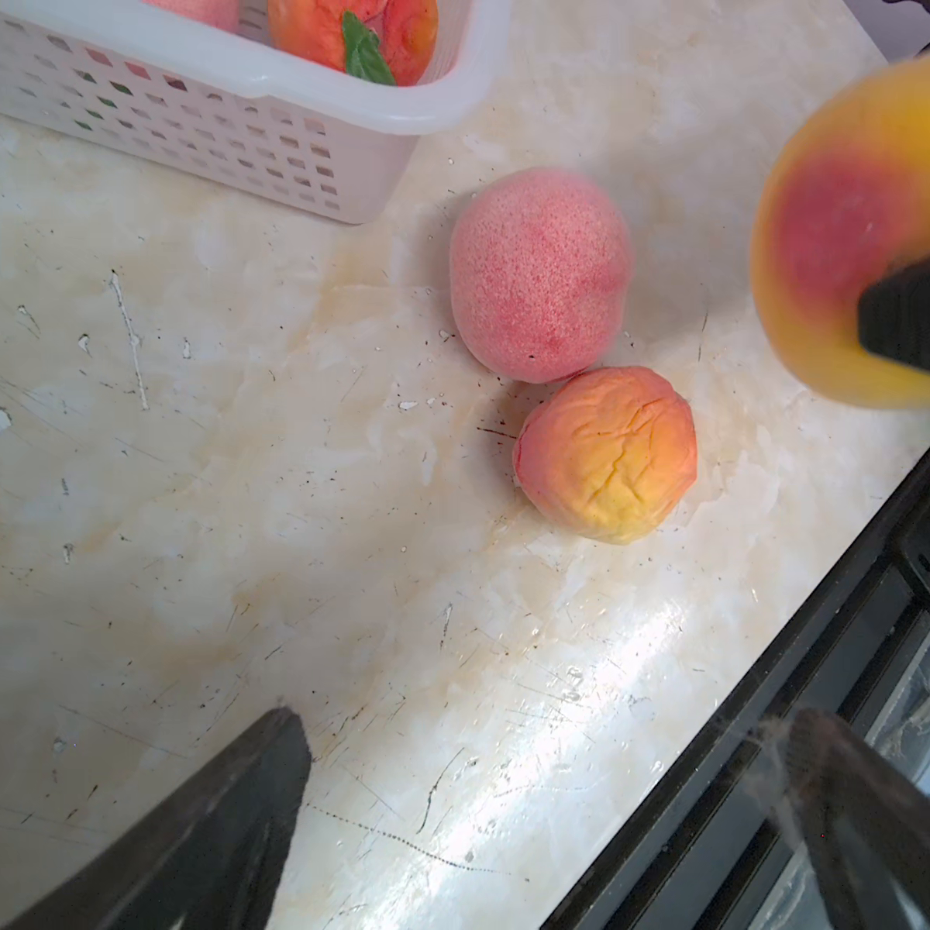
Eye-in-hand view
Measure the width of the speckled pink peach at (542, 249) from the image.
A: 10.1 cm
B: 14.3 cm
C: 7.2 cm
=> C
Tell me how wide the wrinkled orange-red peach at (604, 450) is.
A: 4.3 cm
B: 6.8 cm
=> B
